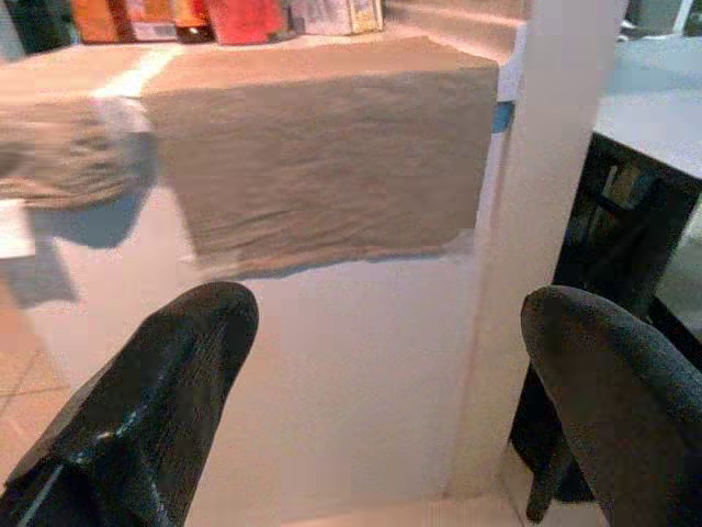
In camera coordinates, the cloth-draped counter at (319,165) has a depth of 43.6cm.
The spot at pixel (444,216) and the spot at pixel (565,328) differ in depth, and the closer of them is the spot at pixel (565,328).
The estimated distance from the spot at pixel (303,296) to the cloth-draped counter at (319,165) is 16.9cm.
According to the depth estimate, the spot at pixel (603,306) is 8.4cm from the camera.
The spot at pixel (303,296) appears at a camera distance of 53.3cm.
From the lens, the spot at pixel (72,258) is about 45.9cm away.
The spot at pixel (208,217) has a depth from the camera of 45.0cm.
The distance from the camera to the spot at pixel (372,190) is 46.1cm.
